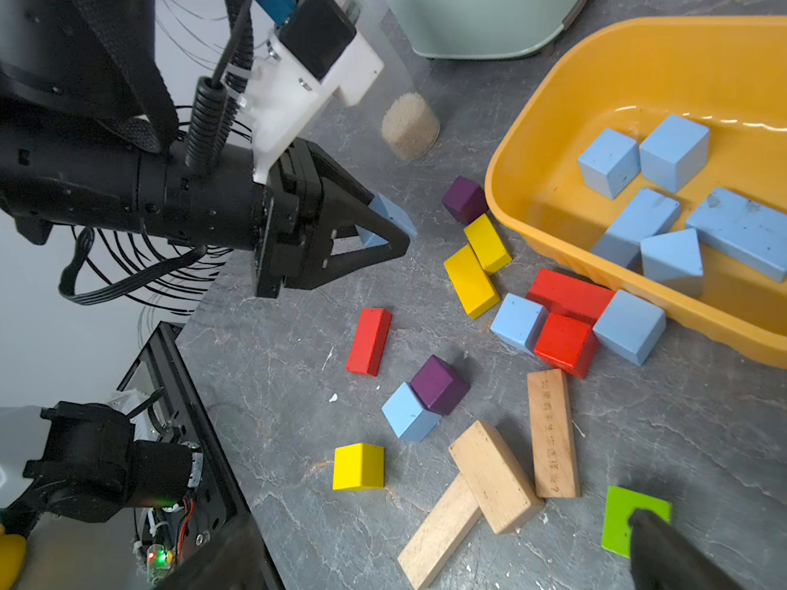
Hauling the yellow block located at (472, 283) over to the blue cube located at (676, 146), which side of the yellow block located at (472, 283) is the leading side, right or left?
right
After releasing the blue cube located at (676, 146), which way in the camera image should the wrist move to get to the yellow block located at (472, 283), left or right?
left
